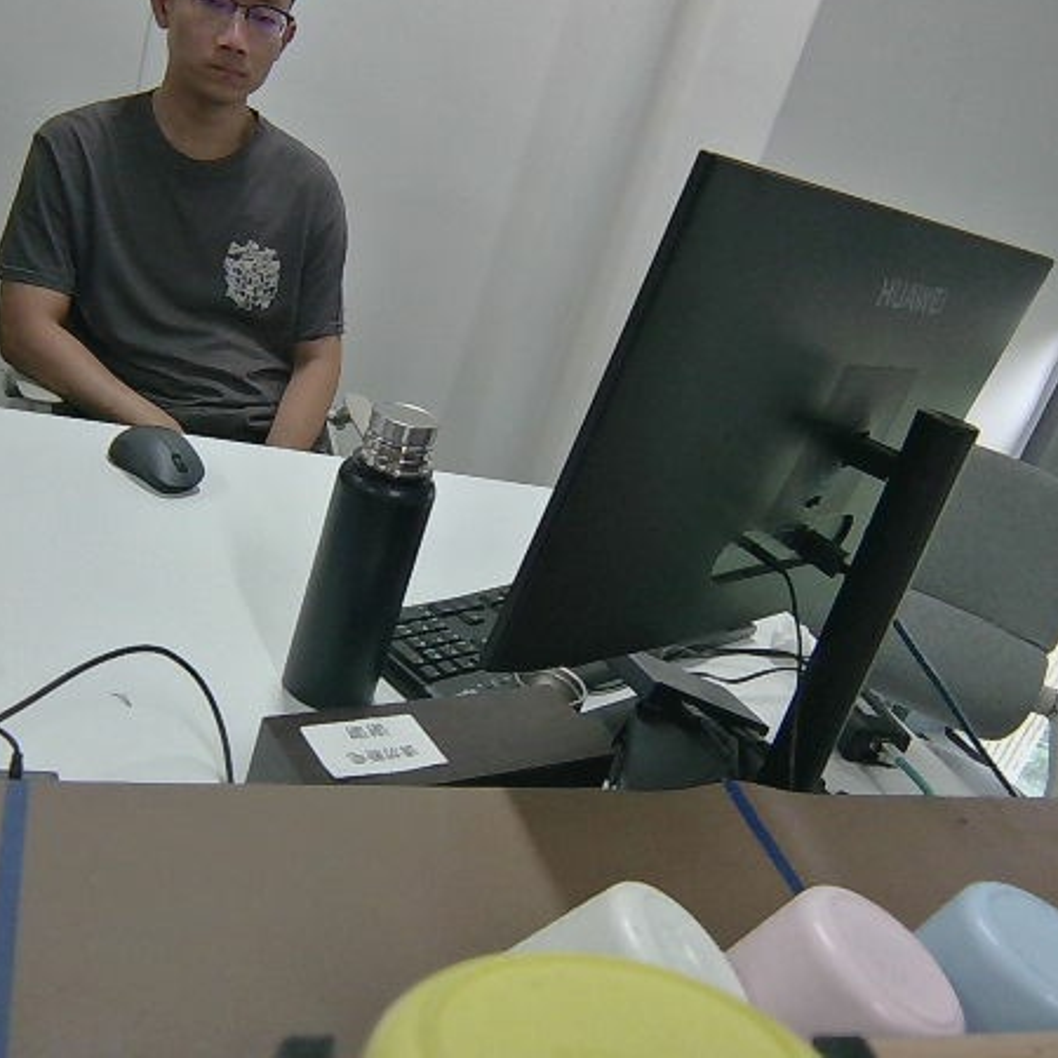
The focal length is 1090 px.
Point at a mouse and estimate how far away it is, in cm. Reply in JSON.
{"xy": [158, 457], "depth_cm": 104.7}
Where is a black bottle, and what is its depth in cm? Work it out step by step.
Position in the image: (384, 492)
Opposite edges: (320, 543), (410, 570)
Span in the image = √((410 − 320)² + (570 − 543)²) = 94 px
Physical span ≈ 6.5 cm
Depth = focal length × physical span / span in the image = 1090 × 6.5 / 94 = 75.4 cm
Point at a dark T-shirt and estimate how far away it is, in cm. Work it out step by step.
Position in the image: (196, 269)
Opposite edges: (39, 133), (312, 337)
Span in the image = √((312 − 39)² + (337 − 133)²) = 341 px
Physical span ≈ 46.0 cm
Depth = focal length × physical span / span in the image = 1090 × 46.0 / 341 = 147.0 cm
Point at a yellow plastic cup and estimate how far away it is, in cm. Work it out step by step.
Position in the image: (539, 1005)
Opposite edges: (391, 1006), (751, 1006)
Span in the image = 751 − 391 = 360 px
Physical span ≈ 5.9 cm
Depth = focal length × physical span / span in the image = 1090 × 5.9 / 360 = 17.9 cm
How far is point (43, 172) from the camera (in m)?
1.464
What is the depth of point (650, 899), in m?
0.297
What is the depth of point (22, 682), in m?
0.723
